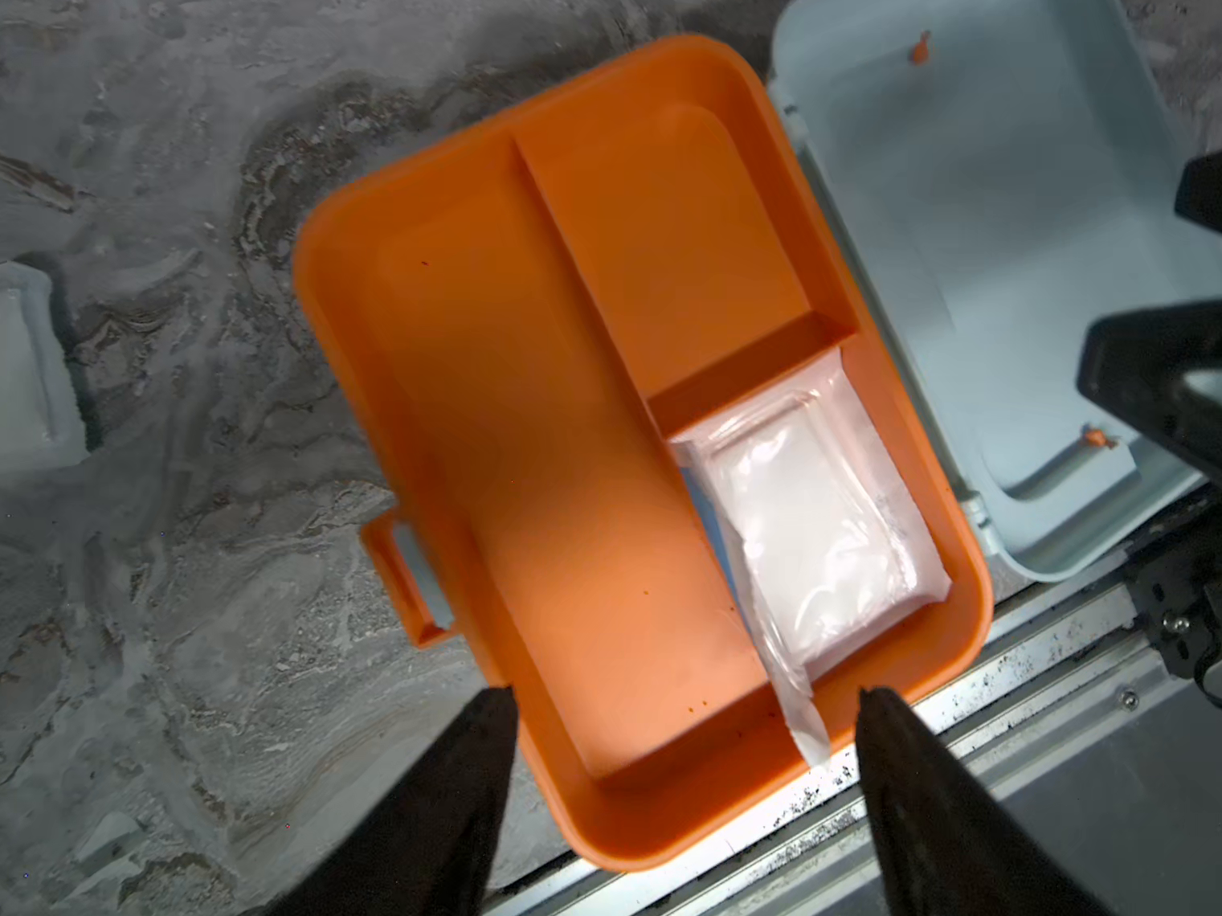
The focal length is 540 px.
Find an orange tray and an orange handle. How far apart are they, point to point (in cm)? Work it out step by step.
Orange tray: pixel (575, 277), depth: about 19.4 cm
Orange handle: pixel (382, 545), depth: about 18.0 cm
Gap across the image: about 10.6 cm
Depth gap = 19.4 - 18.0 = 1.4 cm
Total distance = sqrt(gap across the image^2 + depth gap^2) = sqrt(10.6^2 + 1.4^2) = 10.7 cm
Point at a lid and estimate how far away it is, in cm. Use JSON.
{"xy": [966, 93], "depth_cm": 22.7}
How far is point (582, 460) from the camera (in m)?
0.195
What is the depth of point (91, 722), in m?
0.266
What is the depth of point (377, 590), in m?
0.283
